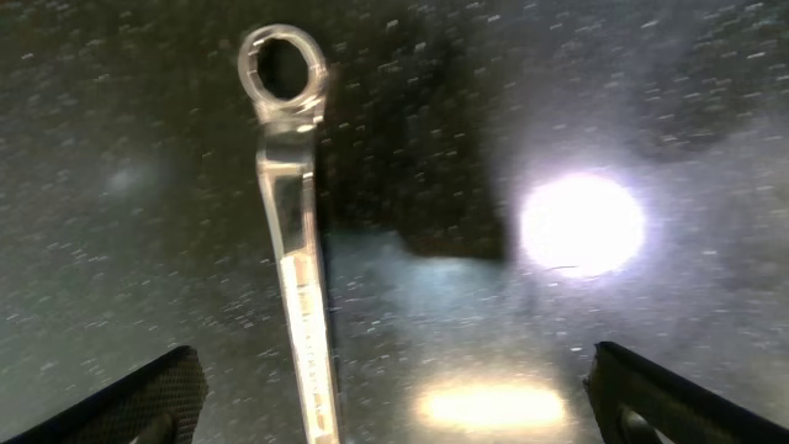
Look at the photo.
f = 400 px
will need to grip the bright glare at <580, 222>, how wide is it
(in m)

0.039 m, roughly.

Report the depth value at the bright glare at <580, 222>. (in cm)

Maybe 12.4 cm.

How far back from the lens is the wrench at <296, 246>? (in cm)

12.9 cm from the camera.

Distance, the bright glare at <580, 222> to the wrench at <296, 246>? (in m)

Around 0.090 m.

